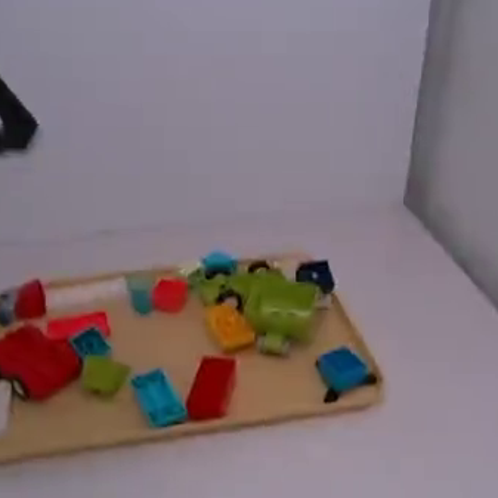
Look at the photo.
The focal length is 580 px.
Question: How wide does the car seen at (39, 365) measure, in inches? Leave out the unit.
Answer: 2.4

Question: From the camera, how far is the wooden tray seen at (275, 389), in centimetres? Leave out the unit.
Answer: 53.8

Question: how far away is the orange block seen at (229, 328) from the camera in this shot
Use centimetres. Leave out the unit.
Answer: 58.2

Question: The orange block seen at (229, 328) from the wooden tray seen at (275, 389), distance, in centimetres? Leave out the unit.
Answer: 8.3

